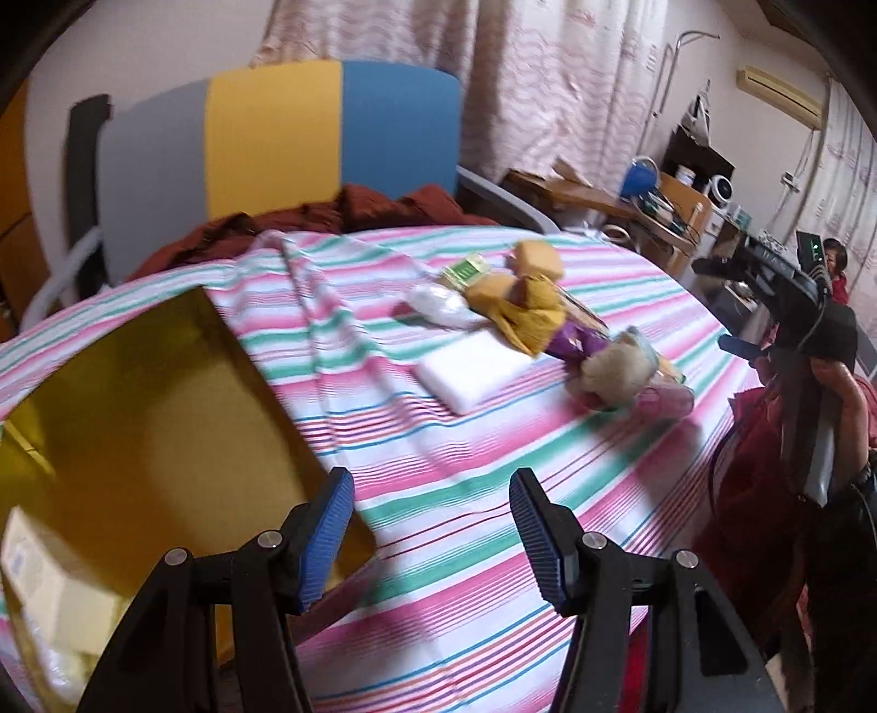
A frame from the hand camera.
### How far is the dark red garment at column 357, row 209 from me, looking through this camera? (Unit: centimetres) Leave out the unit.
63.9

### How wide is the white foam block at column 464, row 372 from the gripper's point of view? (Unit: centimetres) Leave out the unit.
5.6

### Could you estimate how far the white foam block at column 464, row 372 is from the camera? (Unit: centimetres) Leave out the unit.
26.8

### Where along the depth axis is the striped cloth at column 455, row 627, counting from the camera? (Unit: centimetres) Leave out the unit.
14.9

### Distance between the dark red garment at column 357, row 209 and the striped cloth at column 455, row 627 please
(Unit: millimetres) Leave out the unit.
722

